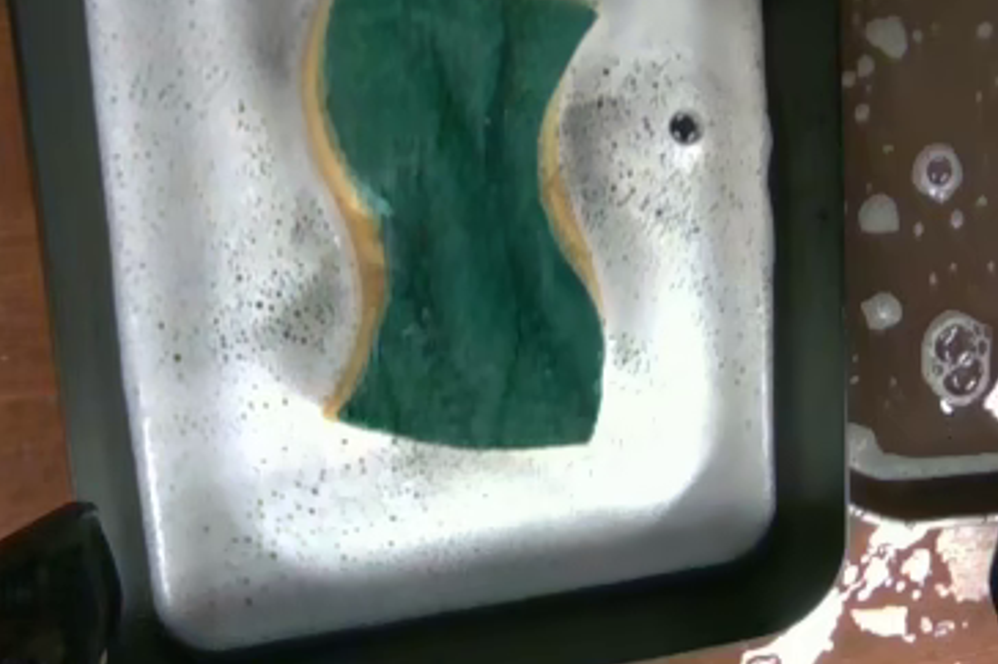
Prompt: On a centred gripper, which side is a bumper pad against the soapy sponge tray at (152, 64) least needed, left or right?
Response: right

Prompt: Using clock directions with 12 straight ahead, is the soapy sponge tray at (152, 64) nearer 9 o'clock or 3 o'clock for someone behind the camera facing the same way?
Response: 9 o'clock

